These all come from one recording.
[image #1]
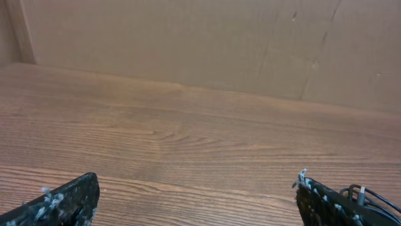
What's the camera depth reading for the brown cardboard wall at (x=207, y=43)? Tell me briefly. Maybe 567 millimetres.
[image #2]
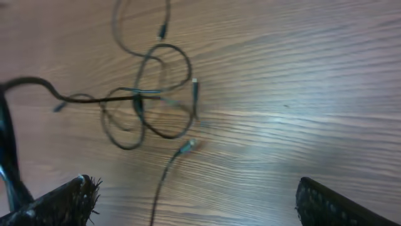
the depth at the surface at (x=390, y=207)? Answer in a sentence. I'd say 235 millimetres.
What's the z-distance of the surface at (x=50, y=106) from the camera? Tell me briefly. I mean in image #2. Around 577 millimetres.
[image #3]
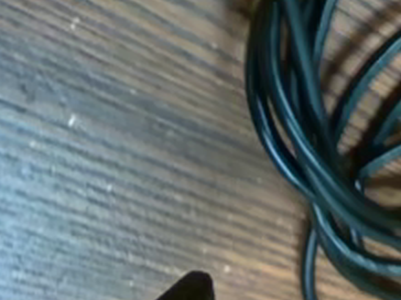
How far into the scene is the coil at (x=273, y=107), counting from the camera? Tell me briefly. 146 millimetres or so.
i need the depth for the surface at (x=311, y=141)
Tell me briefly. Roughly 148 millimetres.
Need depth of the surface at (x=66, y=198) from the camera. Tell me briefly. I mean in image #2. 73 millimetres from the camera.
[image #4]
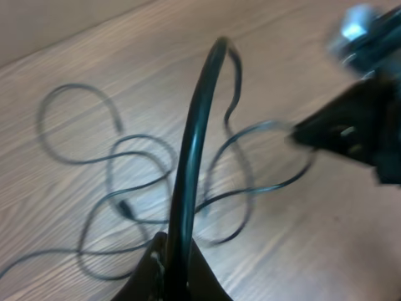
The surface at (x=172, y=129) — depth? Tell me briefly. About 512 millimetres from the camera.
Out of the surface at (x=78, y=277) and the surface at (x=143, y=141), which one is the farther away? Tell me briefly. the surface at (x=143, y=141)
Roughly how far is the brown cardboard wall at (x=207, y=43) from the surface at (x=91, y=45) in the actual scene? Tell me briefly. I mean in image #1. Looks like 333 millimetres.
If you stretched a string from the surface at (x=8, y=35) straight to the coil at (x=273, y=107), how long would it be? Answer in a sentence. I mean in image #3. They're about 60 millimetres apart.
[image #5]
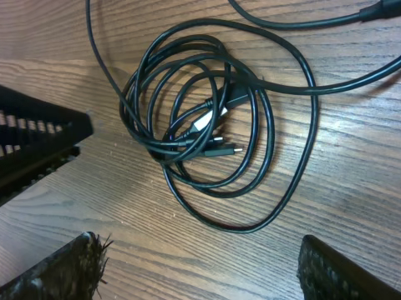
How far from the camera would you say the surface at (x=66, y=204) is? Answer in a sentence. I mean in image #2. I'd estimate 73 millimetres.
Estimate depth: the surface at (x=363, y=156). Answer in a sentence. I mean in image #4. The depth is 256 millimetres.
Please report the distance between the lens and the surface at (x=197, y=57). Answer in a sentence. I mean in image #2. I'd estimate 369 millimetres.
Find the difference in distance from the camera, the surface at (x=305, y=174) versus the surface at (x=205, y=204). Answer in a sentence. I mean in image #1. The gap is 72 millimetres.
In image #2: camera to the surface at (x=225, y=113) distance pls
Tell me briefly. Roughly 336 millimetres from the viewpoint.
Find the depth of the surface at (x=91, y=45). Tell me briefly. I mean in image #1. About 583 millimetres.
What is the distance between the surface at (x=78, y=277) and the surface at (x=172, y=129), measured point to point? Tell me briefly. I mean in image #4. Around 296 millimetres.
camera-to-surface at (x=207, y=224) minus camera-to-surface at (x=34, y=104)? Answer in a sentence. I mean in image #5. Depth difference is 64 millimetres.
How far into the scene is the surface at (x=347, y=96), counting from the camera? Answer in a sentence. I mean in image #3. The depth is 152 millimetres.
